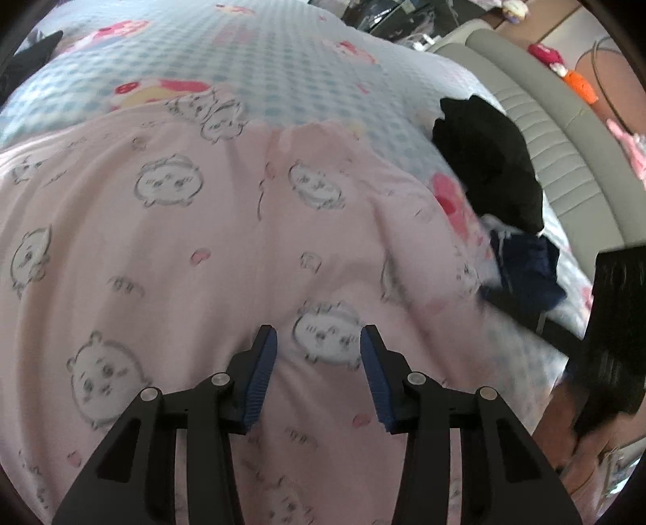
**Question:** What's the distance to the surface at 462,386 from the camera position, in centimeters?
**Answer:** 14.3 cm.

**Question:** In terms of distance to the camera, which is greater: the surface at 258,96 or the surface at 500,116?
**Answer:** The surface at 500,116.

**Question:** Guess how far the surface at 232,86 is from the lens. Report lengths in centimeters.
**Answer:** 18.8 cm.

**Question:** What's the distance to the surface at 206,416 from the camera position, in centimeters?
**Answer:** 5.8 cm.

**Question:** please estimate depth for the surface at 530,272
Report lengths in centimeters.
**Answer:** 28.0 cm.

**Question:** Depth of the surface at 225,366 from the viewer, in centimeters?
**Answer:** 9.4 cm.

**Question:** How much is the distance from the surface at 500,116 to the surface at 225,366, in centimeters?
**Answer:** 52.9 cm.

